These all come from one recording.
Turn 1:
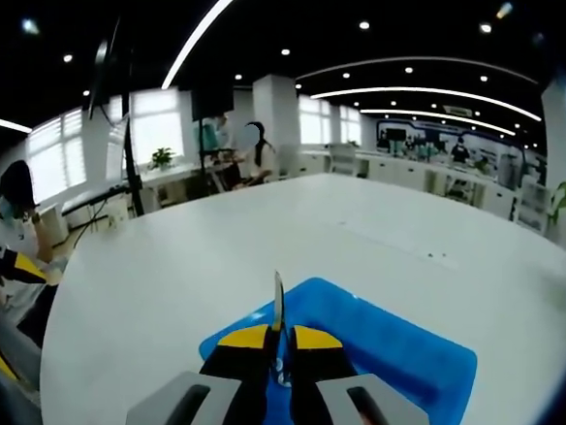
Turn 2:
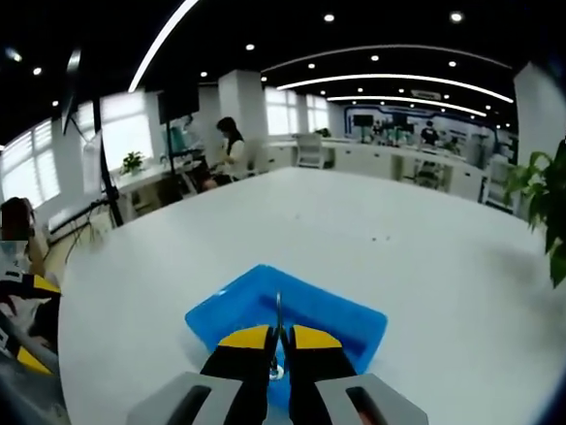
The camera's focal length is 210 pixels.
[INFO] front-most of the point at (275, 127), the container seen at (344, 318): The container seen at (344, 318)
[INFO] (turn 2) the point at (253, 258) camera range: 1.2 ft
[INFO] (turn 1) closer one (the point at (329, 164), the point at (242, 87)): The point at (329, 164)
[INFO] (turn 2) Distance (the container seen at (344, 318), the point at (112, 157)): 15.6 ft
